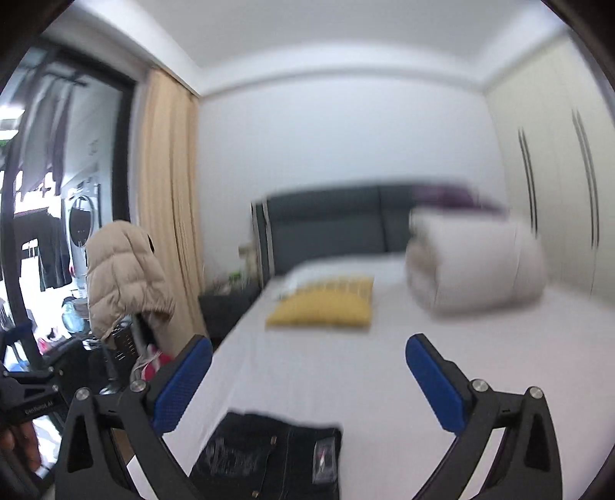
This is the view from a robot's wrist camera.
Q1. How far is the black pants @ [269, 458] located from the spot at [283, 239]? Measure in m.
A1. 1.71

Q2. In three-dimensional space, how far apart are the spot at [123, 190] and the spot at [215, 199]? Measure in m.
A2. 0.88

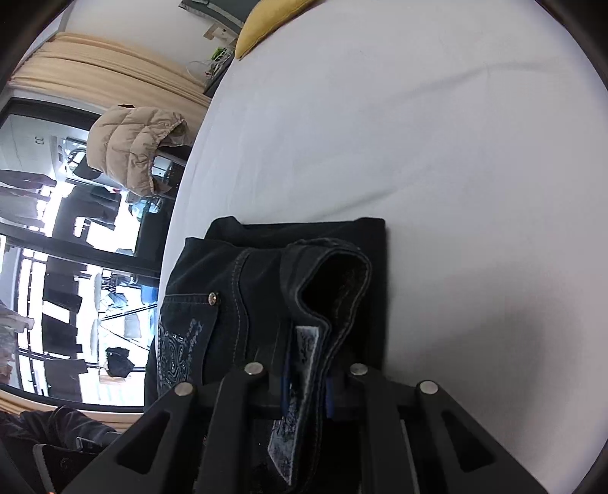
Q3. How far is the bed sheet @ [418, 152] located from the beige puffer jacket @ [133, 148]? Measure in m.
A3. 1.42

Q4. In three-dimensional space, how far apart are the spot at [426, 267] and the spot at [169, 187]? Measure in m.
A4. 1.67

